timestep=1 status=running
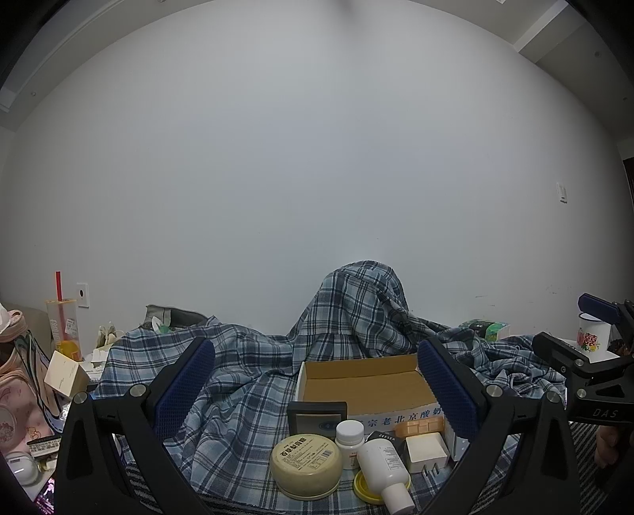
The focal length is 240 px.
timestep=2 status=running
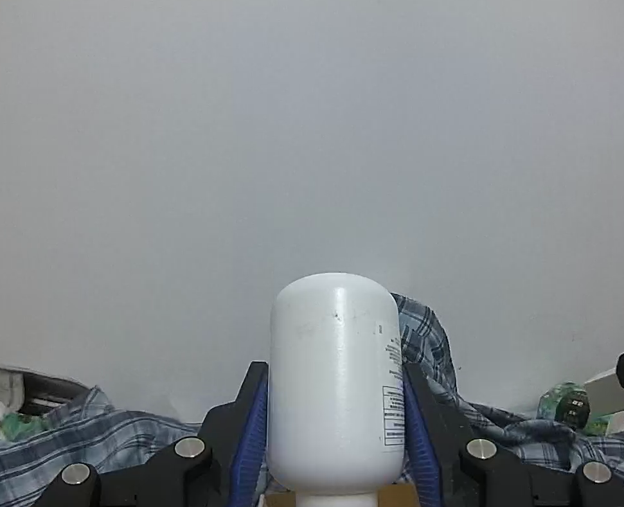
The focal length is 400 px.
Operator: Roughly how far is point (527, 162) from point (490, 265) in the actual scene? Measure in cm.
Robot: approx. 18.1cm
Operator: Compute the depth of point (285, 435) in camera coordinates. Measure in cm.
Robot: approx. 9.6cm
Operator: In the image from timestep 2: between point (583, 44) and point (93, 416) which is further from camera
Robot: point (583, 44)
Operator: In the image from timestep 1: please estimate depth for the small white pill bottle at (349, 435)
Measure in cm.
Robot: approx. 20.5cm
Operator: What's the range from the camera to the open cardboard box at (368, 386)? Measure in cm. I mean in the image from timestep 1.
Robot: approx. 41.2cm
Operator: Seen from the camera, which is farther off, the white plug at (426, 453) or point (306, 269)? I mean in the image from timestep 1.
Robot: point (306, 269)
